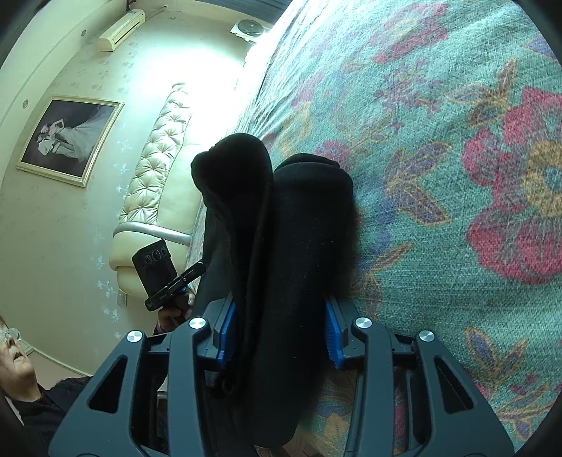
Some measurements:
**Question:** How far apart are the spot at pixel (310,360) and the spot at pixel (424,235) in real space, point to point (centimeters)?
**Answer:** About 7.7 centimeters

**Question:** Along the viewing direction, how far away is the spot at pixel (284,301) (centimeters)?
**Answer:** About 9.4 centimeters

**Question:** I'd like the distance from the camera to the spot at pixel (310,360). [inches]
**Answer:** About 3.5 inches

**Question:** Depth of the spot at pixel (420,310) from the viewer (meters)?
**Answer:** About 0.070 meters

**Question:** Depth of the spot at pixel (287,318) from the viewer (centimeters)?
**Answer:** About 9.1 centimeters

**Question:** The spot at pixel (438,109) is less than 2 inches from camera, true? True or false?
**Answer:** False

